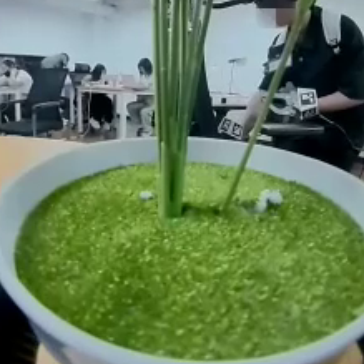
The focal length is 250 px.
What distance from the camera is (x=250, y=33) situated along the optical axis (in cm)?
300.0

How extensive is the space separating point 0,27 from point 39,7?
81.7 cm

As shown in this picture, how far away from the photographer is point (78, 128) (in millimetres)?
3750

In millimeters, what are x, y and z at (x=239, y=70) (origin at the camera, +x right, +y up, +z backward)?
(832, 1565, -3274)

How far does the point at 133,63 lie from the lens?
4334 millimetres

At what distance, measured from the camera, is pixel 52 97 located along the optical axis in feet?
7.027

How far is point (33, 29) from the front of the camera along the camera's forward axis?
3.784m

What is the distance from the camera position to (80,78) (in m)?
3.750

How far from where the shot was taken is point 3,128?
1.925m

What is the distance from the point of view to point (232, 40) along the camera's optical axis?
3.174 m

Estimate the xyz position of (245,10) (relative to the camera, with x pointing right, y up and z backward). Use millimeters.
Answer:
(882, 2352, -2903)
